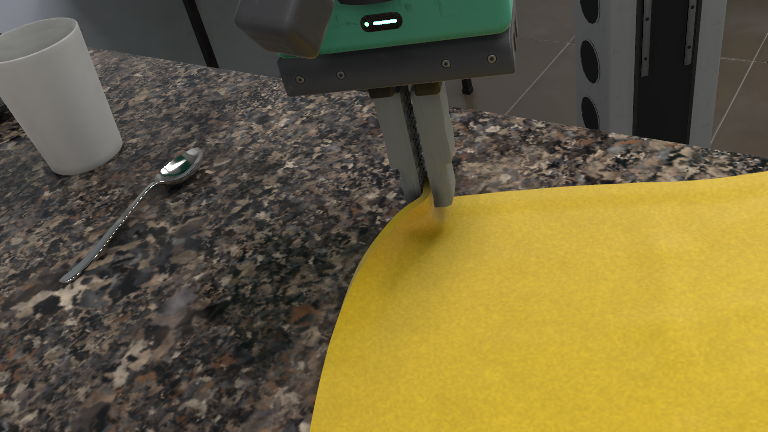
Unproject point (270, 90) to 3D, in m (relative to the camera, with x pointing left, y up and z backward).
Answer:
(0.096, 0.106, -0.596)

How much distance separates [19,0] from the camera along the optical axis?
168.2cm

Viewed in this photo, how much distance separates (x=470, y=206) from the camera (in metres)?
0.41

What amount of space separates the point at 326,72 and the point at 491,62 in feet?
0.25

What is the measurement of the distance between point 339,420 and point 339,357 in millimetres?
36

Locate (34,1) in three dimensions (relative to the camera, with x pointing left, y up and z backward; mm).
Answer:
(849, 521, -1711)

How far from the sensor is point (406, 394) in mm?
319

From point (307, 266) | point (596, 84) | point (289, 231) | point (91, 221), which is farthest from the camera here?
point (596, 84)

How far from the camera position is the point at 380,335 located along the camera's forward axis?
35.0 cm

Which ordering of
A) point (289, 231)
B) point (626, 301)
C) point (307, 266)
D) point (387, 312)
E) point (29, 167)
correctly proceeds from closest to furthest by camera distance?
1. point (626, 301)
2. point (387, 312)
3. point (307, 266)
4. point (289, 231)
5. point (29, 167)

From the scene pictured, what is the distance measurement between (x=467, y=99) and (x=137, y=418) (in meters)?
2.10

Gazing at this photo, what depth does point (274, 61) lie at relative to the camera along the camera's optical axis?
2.43m

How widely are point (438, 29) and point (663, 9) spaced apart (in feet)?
2.54

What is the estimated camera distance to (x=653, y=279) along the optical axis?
0.34 metres

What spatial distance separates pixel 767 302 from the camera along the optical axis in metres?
0.32

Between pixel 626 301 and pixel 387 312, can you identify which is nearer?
pixel 626 301

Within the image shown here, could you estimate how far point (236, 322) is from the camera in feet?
1.25

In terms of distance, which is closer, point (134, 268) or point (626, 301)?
point (626, 301)

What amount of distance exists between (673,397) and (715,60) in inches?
34.56

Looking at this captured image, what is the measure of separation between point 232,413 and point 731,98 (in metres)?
2.09

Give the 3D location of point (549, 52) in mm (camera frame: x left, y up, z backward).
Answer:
(-585, 578, -2490)

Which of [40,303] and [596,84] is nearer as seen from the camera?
[40,303]

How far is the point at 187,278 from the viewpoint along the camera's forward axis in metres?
0.42
